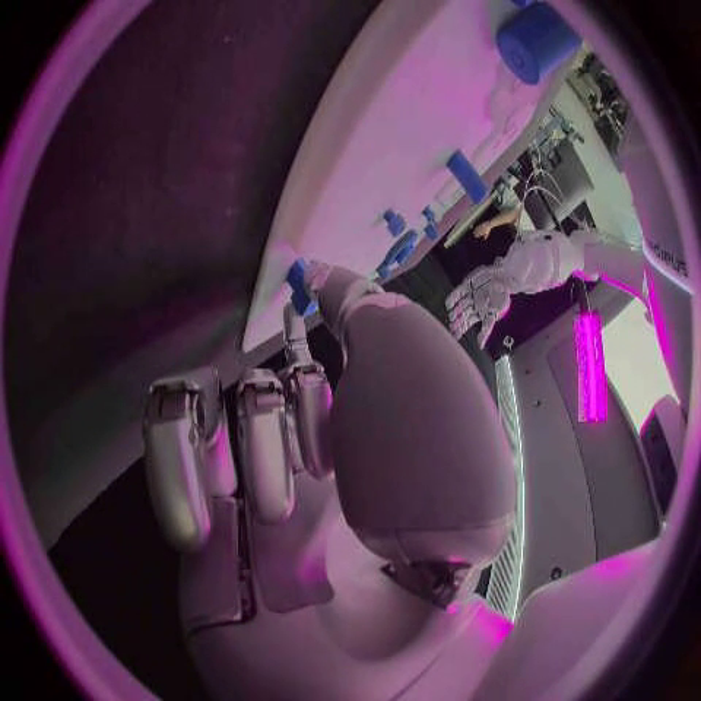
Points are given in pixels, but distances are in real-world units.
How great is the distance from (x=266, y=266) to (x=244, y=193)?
43mm

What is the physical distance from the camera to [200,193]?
0.051 metres

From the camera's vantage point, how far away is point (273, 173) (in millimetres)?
69

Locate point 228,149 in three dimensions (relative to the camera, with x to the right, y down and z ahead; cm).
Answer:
(-4.0, -5.6, 4.7)

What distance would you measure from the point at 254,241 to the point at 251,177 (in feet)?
0.108

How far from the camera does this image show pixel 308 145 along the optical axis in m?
0.063

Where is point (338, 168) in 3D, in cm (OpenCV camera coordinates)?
(-0.3, -5.7, 6.4)

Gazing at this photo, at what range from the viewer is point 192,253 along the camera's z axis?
0.066m

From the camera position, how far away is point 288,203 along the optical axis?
8.0 cm

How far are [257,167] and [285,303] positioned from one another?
103 mm

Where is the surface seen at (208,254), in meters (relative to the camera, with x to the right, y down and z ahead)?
(-0.064, -0.036, 0.074)

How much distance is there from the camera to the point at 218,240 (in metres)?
0.073

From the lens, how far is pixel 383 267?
29.6cm

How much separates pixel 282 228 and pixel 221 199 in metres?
0.033

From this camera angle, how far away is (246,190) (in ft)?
0.215

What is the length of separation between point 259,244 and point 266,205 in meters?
0.021

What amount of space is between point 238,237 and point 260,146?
0.125 feet

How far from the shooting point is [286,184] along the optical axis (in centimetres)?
7.6
